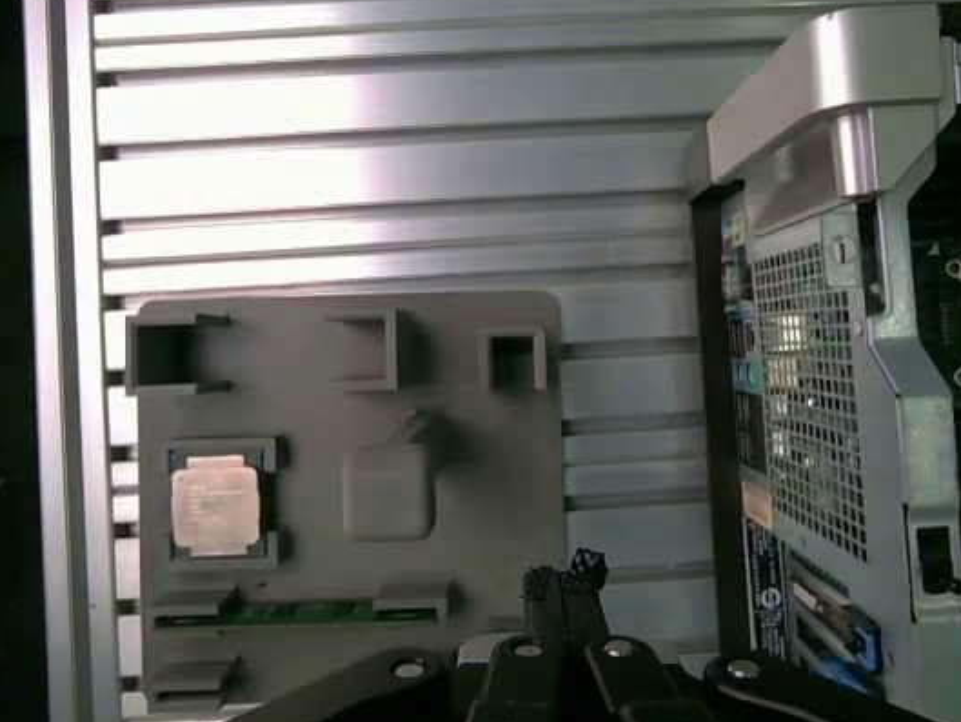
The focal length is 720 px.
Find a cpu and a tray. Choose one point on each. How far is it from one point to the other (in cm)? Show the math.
Cpu: at (215, 508), depth ≈ 35.5 cm
Tray: at (465, 473), depth ≈ 37.3 cm
Difference in the image plane ≈ 12.4 cm
Depth difference = 37.3 - 35.5 = 1.8 cm
Total distance = sqrt(difference in the image plane^2 + depth difference^2) = sqrt(12.4^2 + 1.8^2) = 12.5 cm
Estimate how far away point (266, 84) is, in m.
0.38
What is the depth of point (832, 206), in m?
0.24
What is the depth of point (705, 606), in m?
0.38
